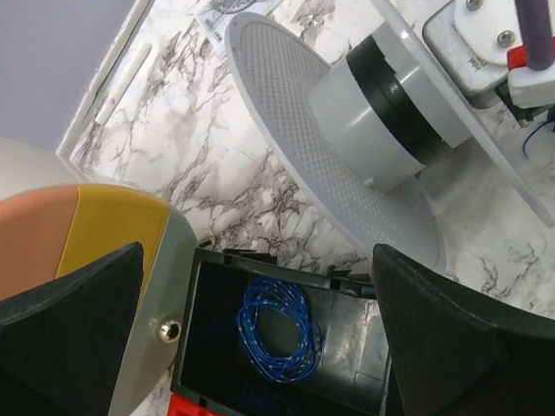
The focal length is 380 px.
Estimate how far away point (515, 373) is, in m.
0.061
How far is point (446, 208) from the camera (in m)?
0.304
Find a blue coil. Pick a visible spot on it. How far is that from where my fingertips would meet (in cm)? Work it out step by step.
Where the fingertips would meet: at (256, 253), depth: about 14.9 cm
Blue coil: at (281, 297), depth: about 34.8 cm
Ahead = object depth - fingertip depth = 34.8 - 14.9 = 19.9 cm
Right of the fingertips: about 1.3 cm
Down from the fingertips: about 6.5 cm
Total distance = sqrt(ahead^2 + right^2 + down^2) = sqrt(19.9^2 + 1.3^2 + 6.5^2) = 21.0 cm
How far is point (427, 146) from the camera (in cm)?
19.0
